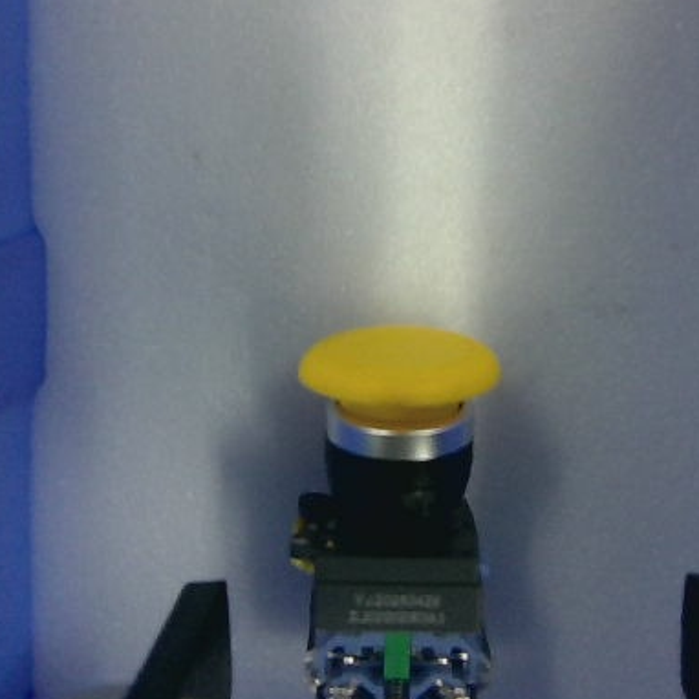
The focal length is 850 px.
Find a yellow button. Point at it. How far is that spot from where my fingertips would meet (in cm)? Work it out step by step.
Where the fingertips would meet: at (454, 614), depth ≈ 16.0 cm
Yellow button: at (392, 376), depth ≈ 17.1 cm
Forward = object depth - fingertip depth = 17.1 - 16.0 = 1.1 cm
Right of the fingertips ≈ -1.2 cm
Down from the fingertips ≈ -4.4 cm
Distance = sqrt(forward^2 + right^2 + down^2) = sqrt(1.1^2 + (-1.2)^2 + (-4.4)^2) = 4.7 cm
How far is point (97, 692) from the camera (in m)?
0.209
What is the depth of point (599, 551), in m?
0.208
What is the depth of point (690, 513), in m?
0.206
